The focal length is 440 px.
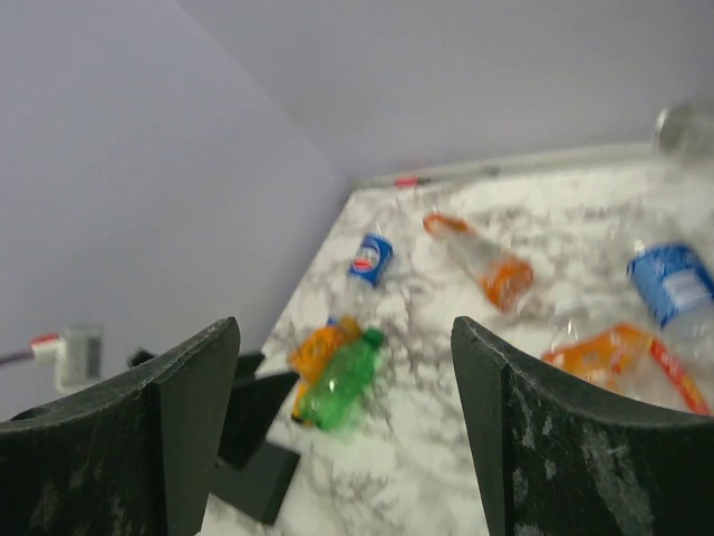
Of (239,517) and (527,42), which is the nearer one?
(527,42)

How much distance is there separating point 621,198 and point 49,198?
808 millimetres

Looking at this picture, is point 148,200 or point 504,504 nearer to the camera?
point 504,504

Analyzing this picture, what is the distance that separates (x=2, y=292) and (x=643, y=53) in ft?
2.857

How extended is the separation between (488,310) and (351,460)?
26.9 centimetres

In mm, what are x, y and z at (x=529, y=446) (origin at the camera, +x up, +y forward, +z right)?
(-33, 81, 32)

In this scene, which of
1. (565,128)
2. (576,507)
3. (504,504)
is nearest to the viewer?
(576,507)

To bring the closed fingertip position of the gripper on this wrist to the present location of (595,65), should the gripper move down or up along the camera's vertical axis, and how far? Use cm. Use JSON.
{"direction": "up", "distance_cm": 25.9}

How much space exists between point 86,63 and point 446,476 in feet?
2.566

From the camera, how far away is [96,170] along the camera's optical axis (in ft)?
2.254

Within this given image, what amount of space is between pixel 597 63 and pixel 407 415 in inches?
18.96

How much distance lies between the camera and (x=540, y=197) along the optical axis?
25.45 inches

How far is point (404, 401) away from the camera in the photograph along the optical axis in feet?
1.909

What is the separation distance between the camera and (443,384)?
0.559 metres

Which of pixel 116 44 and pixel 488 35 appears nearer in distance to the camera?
pixel 488 35

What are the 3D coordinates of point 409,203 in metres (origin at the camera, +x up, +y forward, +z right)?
(0.130, 0.843, 0.095)

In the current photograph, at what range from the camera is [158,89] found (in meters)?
0.742

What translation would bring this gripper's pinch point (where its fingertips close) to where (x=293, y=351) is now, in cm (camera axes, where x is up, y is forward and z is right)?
(-12.5, 64.5, -11.5)

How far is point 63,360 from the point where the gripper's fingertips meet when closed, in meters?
0.264

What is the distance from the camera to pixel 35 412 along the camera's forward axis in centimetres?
7.7

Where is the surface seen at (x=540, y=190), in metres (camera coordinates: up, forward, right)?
(0.121, 0.655, 0.271)

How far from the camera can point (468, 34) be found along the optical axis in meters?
0.549

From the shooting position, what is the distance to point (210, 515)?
0.679 metres

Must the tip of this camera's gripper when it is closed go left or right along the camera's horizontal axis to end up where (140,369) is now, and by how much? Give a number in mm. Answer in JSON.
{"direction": "left", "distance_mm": 46}

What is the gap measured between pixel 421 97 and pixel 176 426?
0.668 metres

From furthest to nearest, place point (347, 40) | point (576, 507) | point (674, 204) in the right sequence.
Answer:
point (347, 40), point (674, 204), point (576, 507)

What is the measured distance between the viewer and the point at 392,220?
845mm
